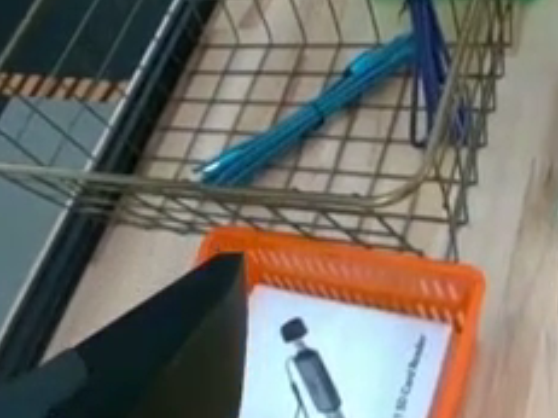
How far back from the lens is the spot at pixel 554,141? Answer in millimetres.
Answer: Close to 433 millimetres.
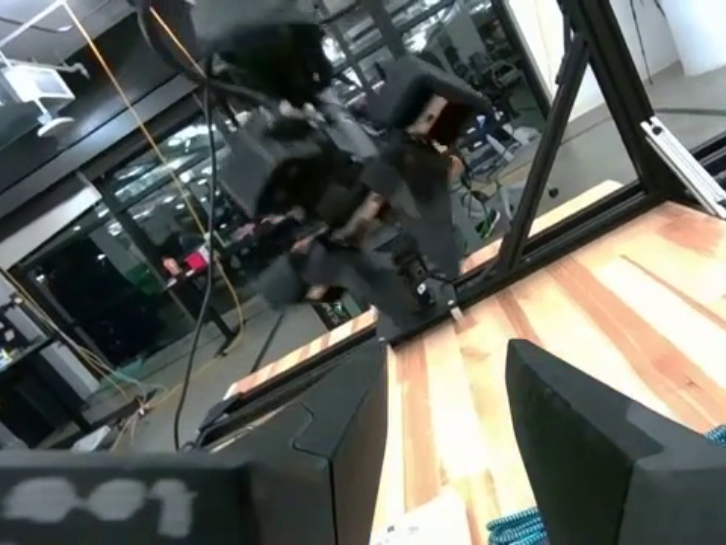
How far back from the lens is the spot at pixel 118,153? Answer in millimetres.
Answer: Close to 4520 millimetres.
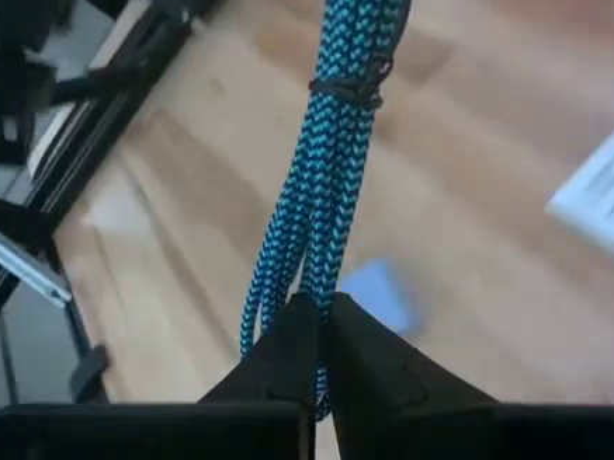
How far back from the lens is the spot at pixel 264,91? Answer in millimetres.
Answer: Close to 395 millimetres.
